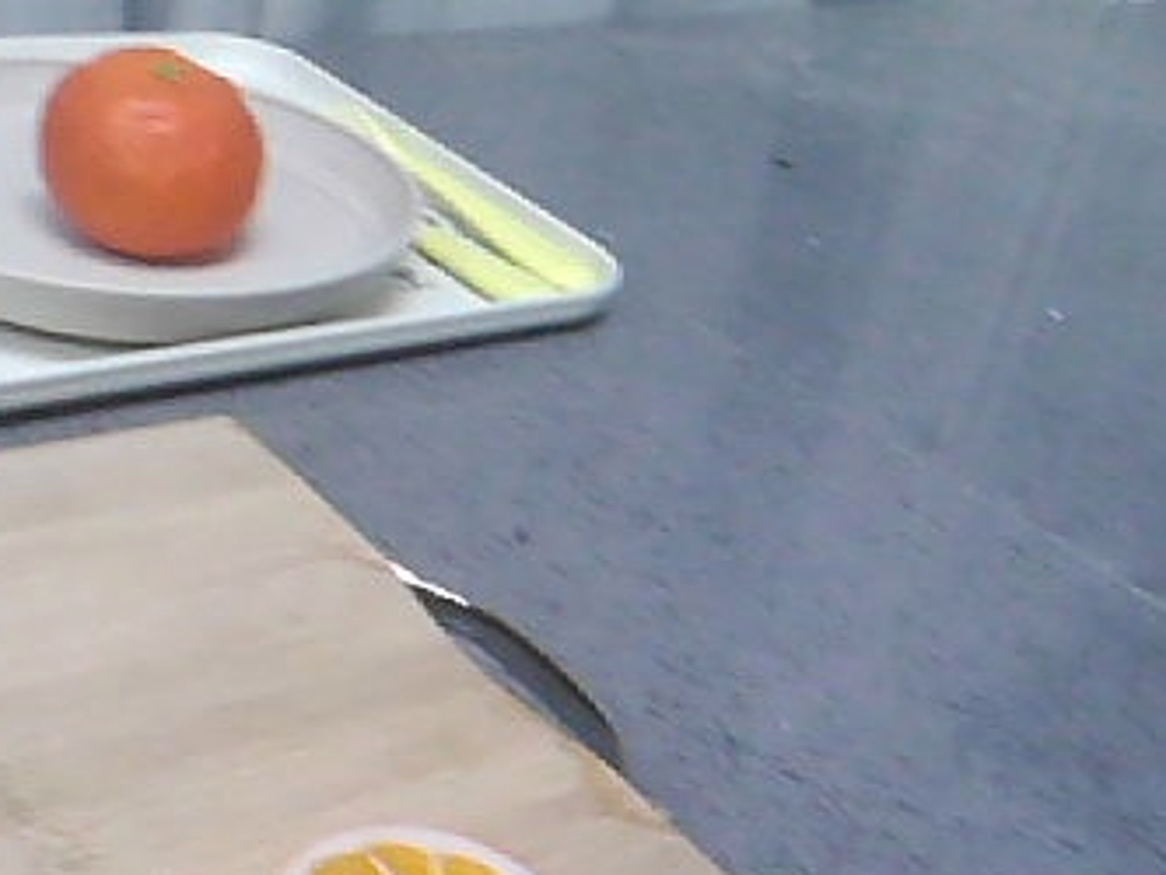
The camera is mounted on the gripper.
**Question:** Would you mind estimating how wide the orange at column 155, row 152 is?
**Answer:** That'd be about 70 mm.

